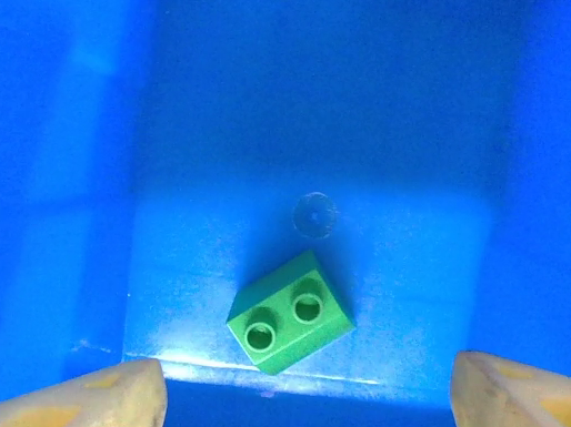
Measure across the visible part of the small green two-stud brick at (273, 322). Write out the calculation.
True size ≈ 3.1 cm
Edges: (240, 343), (331, 288)
Size in the image = sqrt((331 - 240)^2 + (343 - 288)^2) = 106 px
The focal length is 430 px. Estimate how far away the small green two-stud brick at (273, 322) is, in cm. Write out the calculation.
Depth = focal length * true size / size in the image = 430 * 3.1 / 106 = 12.6 cm
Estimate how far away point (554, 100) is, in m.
0.13
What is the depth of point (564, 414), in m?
0.07
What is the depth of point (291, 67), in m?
0.15
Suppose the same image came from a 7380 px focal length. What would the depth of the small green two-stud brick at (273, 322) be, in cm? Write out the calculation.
Depth = focal length * true size / size in the image = 7380 * 3.1 / 106 = 215.8 cm
